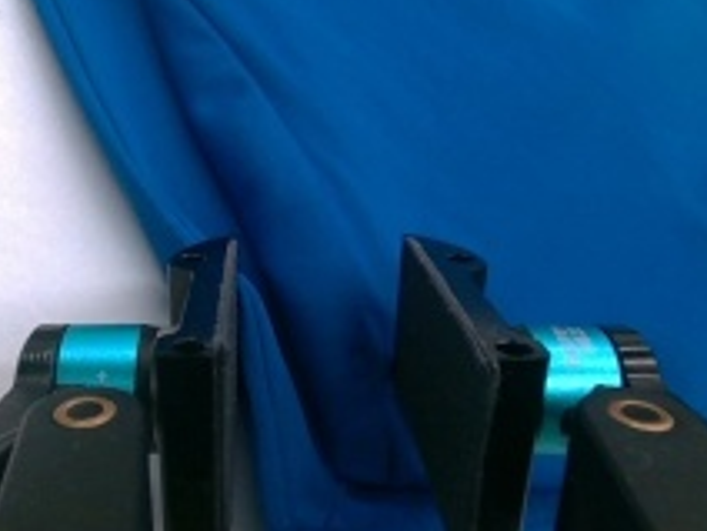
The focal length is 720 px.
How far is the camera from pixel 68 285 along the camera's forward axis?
0.111 meters

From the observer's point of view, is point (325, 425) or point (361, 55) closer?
point (325, 425)

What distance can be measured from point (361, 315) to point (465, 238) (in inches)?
1.53

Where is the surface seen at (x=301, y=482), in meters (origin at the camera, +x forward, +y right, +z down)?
(0.102, -0.008, 0.031)

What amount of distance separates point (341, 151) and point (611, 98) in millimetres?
83

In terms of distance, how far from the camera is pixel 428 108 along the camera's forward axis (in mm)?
163

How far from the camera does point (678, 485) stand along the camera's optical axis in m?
0.067

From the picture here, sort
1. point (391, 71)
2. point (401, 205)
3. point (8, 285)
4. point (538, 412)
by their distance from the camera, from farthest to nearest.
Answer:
1. point (391, 71)
2. point (401, 205)
3. point (8, 285)
4. point (538, 412)

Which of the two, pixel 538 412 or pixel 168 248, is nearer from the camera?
pixel 538 412

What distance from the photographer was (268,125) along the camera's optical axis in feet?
0.413

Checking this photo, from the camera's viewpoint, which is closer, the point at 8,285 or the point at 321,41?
the point at 8,285

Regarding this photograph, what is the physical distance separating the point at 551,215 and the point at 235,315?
0.301ft

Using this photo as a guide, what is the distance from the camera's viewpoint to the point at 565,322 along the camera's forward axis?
5.86 inches

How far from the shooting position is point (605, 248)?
0.542 feet

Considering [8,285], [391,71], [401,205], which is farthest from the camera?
[391,71]

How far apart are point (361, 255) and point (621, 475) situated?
0.211ft

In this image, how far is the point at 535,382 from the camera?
7.9 cm

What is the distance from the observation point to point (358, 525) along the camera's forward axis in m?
0.104

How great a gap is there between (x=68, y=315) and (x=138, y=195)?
0.072ft

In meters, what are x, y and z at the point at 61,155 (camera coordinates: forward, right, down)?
(0.122, -0.051, -0.019)

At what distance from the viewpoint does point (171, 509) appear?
3.06 inches

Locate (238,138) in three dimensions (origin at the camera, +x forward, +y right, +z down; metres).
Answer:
(0.123, -0.020, -0.022)
